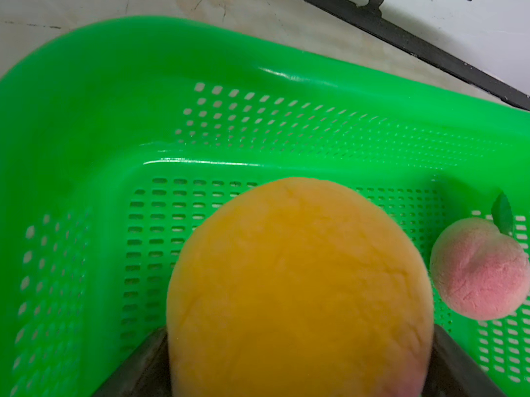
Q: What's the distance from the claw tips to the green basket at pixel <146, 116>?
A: About 10.8 centimetres from the green basket.
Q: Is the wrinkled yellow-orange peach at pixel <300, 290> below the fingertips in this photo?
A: No.
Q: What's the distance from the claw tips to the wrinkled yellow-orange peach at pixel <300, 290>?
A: About 3.1 centimetres from the wrinkled yellow-orange peach at pixel <300, 290>.
